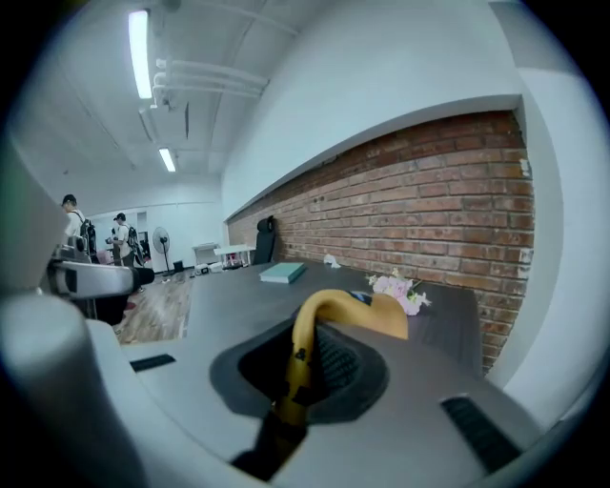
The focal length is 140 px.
Q1. From the camera, how far is the surface at (432, 239)? (in m) Number only.
A1. 0.48

Q2. From the camera, how far is the surface at (270, 172)? (in m) Number only.
A2. 1.22

Q3. From the camera, how far is the surface at (195, 243)? (in m) Number only.
A3. 3.77

Q4. From the camera, how far is the surface at (254, 154)? (in m) Number only.
A4. 1.52

Q5. From the camera, how far is the surface at (247, 222)? (in m) Number only.
A5. 2.41

Q6. From the camera, how far is the surface at (247, 118)? (in m) Number only.
A6. 1.68

